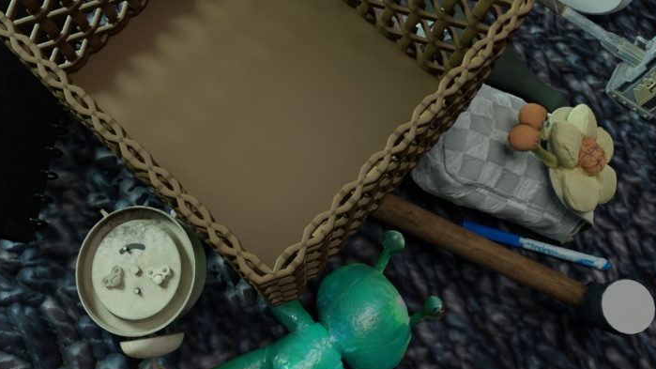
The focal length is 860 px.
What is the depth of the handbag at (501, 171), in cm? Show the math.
Endpoints: (451, 127), (578, 234)
True size ~ 14.3 cm
Size in the image = sqrt((578 - 451)**2 + (234 - 127)**2) = 166 px
Depth = focal length * true size / size in the image = 860 * 14.3 / 166 = 74.1 cm
